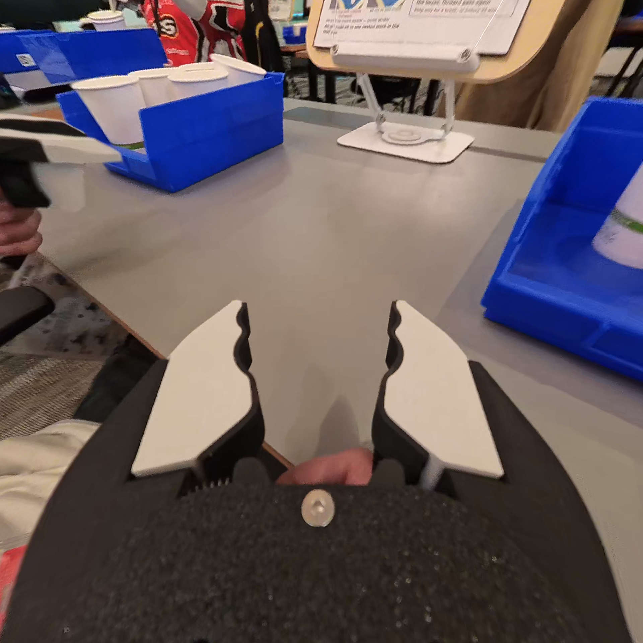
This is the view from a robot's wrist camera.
**What's the range from the camera to the spot at (599,290)? Measure in cm.**
23.8cm.

**Is the spot at (137,377) out past 50cm from the camera? Yes or no?**
No.

**Give the depth of the rounded wooden board at (516,62) relative to the camera. Measure in cm.**
32.5cm.

**What's the depth of the spot at (377,254) in this frame? Measure in cm.**
28.9cm.

